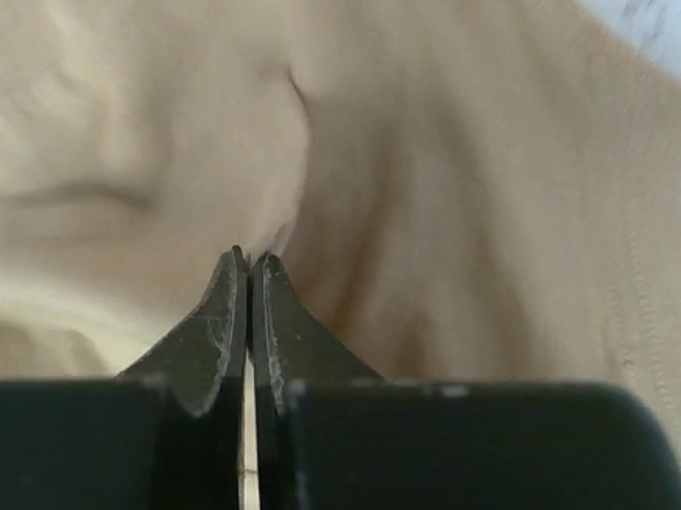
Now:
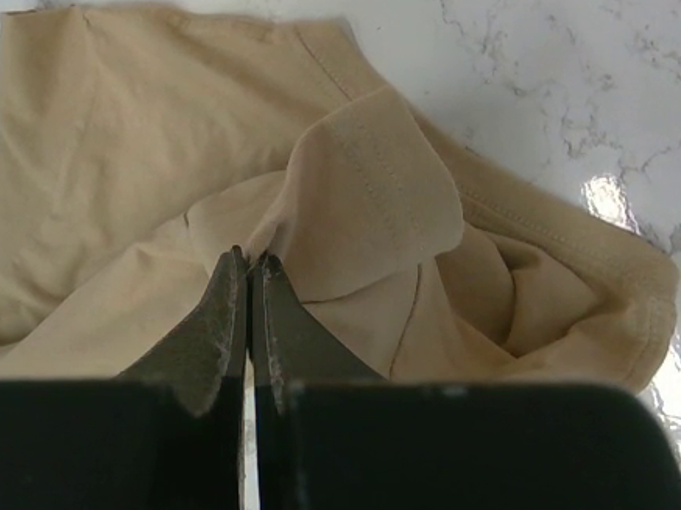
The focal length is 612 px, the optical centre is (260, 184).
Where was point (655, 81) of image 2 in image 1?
out of view
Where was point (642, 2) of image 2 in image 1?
out of view
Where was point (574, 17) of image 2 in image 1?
out of view
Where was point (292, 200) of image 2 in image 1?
moved
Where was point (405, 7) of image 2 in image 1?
out of view
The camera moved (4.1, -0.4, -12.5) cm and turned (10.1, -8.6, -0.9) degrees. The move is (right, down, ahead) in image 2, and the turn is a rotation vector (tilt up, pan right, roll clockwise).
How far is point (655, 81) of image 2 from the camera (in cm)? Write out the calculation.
Match in image 1: out of view, so can't triangulate
Depth by eye ~ 24.3 cm
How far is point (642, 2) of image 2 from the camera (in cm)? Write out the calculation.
Match in image 1: out of view, so can't triangulate
Depth by eye ~ 24.3 cm
